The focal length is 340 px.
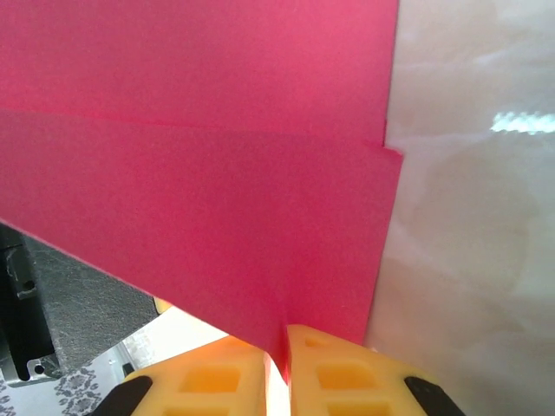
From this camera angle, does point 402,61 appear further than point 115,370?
No

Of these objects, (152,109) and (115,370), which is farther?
(115,370)

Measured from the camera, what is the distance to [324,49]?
0.227 feet

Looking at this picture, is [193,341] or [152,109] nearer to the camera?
[152,109]

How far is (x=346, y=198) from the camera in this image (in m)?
0.078

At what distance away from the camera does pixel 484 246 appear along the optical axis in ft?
0.204

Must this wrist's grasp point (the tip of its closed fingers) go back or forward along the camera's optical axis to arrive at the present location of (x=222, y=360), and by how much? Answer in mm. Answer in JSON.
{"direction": "back", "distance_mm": 23}

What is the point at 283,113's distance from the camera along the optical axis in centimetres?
7.3

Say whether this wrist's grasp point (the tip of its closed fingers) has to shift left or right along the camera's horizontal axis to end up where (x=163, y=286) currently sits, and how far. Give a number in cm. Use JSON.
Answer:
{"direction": "left", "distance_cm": 2.3}

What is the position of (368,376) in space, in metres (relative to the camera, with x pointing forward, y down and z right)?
(0.067, 0.033, 0.018)

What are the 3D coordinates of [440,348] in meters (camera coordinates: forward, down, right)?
(0.074, 0.030, 0.036)

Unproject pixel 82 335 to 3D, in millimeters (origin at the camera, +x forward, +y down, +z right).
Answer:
(86, 32, -50)

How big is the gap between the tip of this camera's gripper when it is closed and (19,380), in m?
0.074

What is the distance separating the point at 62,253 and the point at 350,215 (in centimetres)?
7.1

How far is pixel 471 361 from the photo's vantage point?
2.72 inches

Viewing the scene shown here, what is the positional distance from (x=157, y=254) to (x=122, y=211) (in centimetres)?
1.0

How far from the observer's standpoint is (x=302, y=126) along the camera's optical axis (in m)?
0.074

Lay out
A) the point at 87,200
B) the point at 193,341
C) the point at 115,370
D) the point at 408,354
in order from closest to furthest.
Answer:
the point at 87,200 < the point at 408,354 < the point at 193,341 < the point at 115,370

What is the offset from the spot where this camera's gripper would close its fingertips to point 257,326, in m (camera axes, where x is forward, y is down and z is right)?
(-0.013, -0.008, -0.005)

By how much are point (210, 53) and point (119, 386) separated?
6.4cm

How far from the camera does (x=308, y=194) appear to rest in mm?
78

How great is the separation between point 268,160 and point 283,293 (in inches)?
1.27

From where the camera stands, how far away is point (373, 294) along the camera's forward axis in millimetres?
86

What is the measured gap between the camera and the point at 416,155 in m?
0.069

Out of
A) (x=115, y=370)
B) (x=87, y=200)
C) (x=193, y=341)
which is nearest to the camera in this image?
(x=87, y=200)

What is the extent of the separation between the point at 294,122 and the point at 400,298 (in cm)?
4.8
